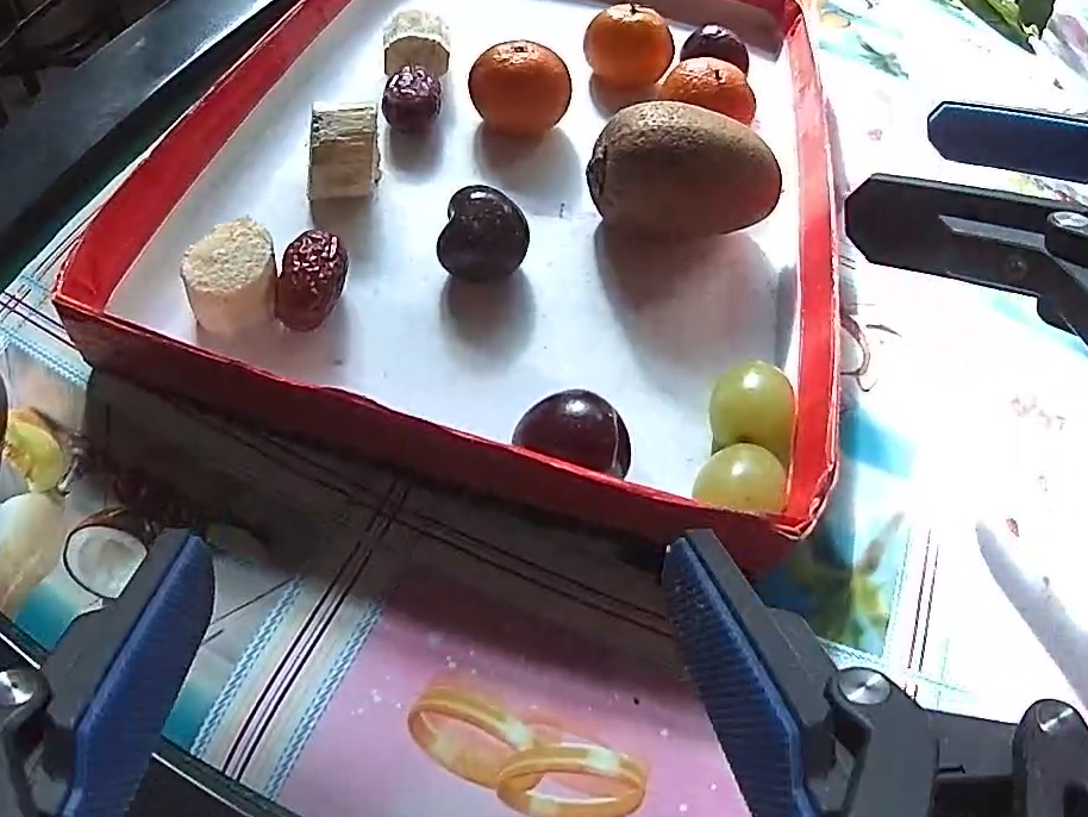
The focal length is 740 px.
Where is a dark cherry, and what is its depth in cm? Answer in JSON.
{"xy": [480, 231], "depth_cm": 19.8}
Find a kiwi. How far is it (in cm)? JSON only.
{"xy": [686, 168], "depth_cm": 19.5}
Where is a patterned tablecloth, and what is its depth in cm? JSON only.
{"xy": [983, 374], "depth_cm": 20.0}
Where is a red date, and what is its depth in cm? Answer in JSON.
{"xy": [412, 100], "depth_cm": 24.0}
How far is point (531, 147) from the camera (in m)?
0.251
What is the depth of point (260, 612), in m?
0.157
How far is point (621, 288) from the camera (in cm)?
21.4
